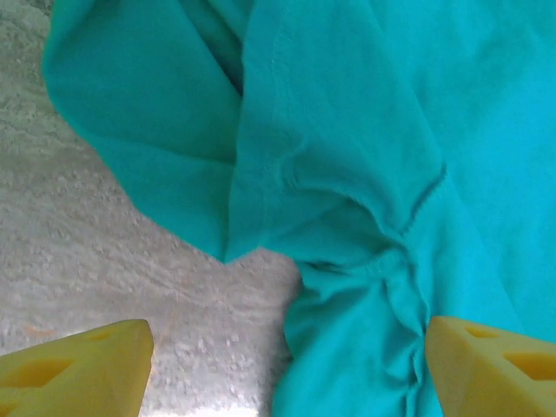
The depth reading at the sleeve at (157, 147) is 124 mm.
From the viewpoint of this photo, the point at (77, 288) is 123 mm away.
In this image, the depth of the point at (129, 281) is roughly 128 mm.
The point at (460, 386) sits 76 mm from the camera.
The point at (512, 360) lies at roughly 68 mm from the camera.
